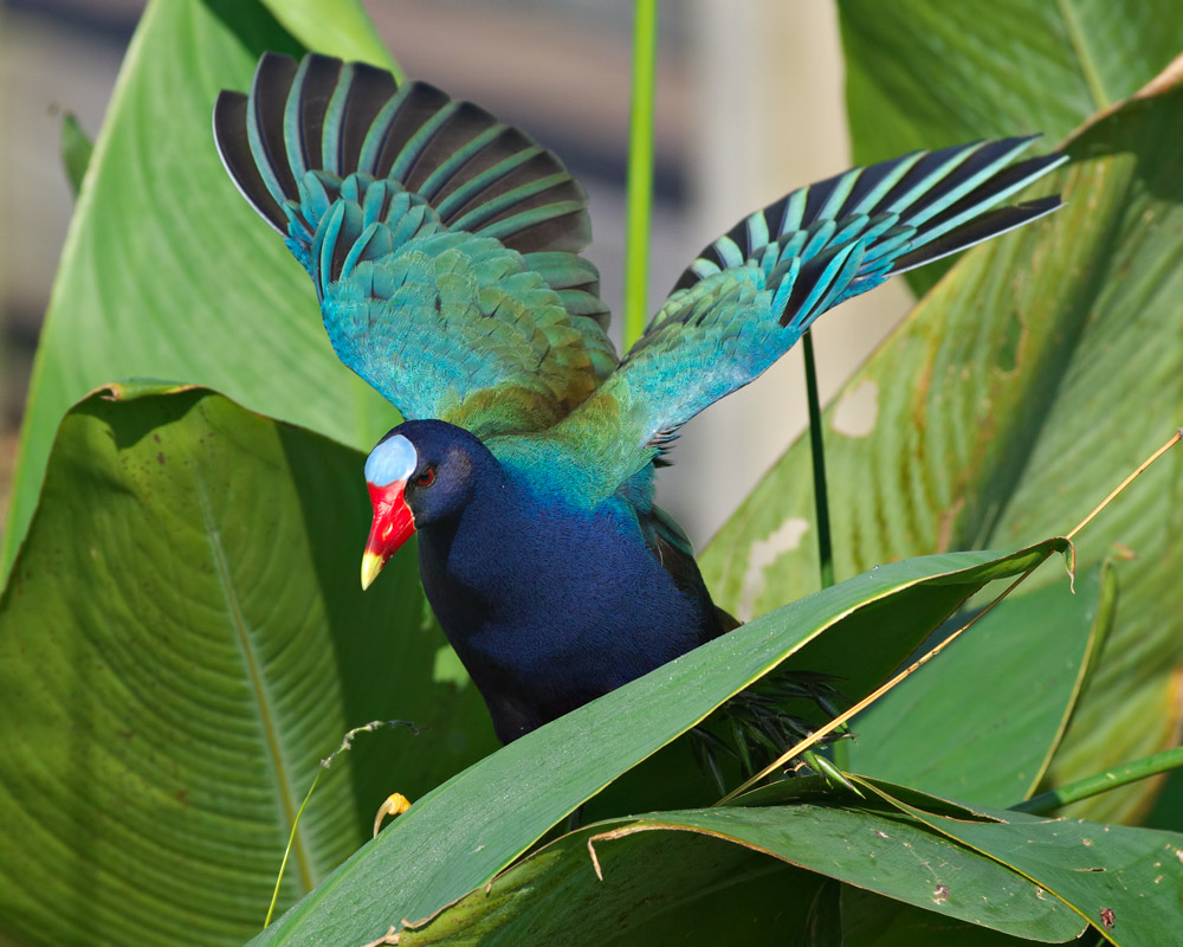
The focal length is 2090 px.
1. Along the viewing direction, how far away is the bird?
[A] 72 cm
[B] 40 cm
A
